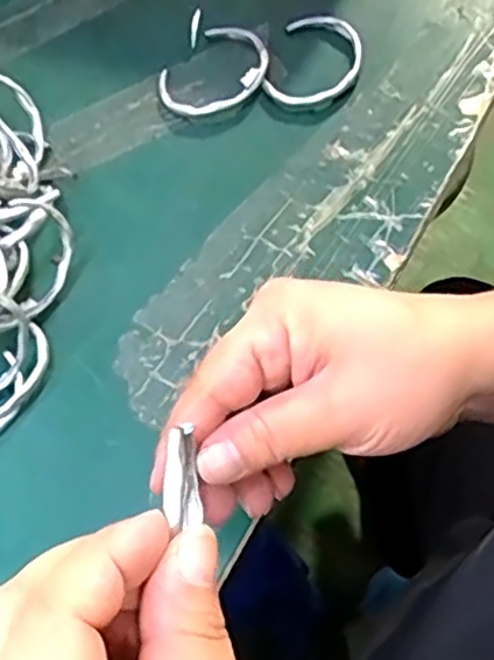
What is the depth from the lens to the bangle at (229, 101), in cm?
43.3
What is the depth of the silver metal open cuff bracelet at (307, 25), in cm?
43.3
